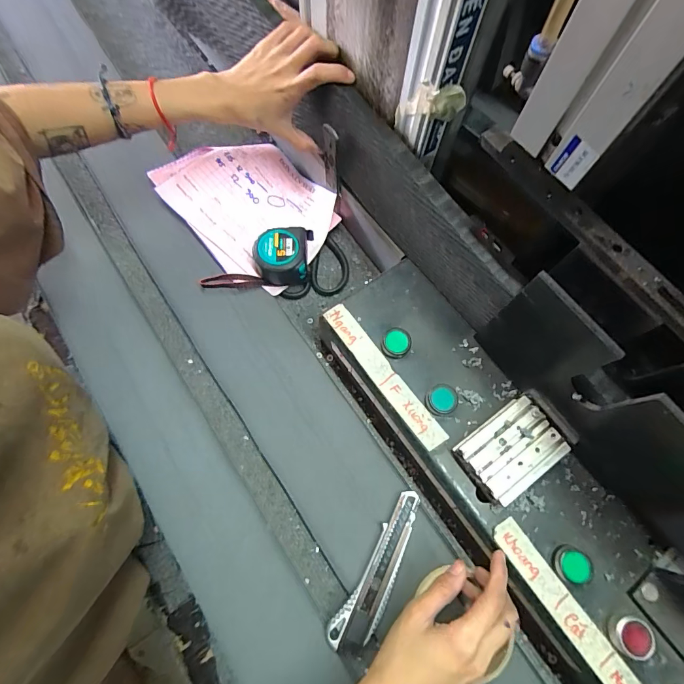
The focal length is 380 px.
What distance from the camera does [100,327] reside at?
449 mm

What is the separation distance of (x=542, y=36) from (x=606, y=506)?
35.8 cm

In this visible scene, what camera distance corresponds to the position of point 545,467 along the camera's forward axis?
0.321 meters

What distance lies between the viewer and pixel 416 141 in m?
0.358

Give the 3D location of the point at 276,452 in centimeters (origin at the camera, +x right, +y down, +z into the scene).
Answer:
(-7.0, 11.8, 40.4)

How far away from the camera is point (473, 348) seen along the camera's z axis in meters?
0.377

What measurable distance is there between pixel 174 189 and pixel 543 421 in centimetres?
49.4

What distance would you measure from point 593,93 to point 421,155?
0.193 meters

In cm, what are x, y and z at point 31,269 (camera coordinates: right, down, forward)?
(-29.6, -6.9, 36.1)

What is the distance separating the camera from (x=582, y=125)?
0.659ft

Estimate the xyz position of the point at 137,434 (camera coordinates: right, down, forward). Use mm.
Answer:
(-219, 99, 406)

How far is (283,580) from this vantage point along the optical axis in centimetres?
35.9

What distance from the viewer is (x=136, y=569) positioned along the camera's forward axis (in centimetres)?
33.9

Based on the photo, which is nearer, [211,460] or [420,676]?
[420,676]

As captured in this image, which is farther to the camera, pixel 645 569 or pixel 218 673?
pixel 218 673

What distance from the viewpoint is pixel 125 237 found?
50.7 centimetres

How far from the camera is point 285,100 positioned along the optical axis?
0.401m

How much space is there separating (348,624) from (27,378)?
0.330m

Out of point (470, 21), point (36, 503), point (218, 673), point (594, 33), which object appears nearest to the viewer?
point (594, 33)

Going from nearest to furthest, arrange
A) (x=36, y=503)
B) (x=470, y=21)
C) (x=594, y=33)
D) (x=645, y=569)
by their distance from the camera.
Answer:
(x=594, y=33)
(x=36, y=503)
(x=470, y=21)
(x=645, y=569)

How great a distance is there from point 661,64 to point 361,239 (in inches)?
13.54

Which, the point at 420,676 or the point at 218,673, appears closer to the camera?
the point at 420,676

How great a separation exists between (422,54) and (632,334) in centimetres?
26.6
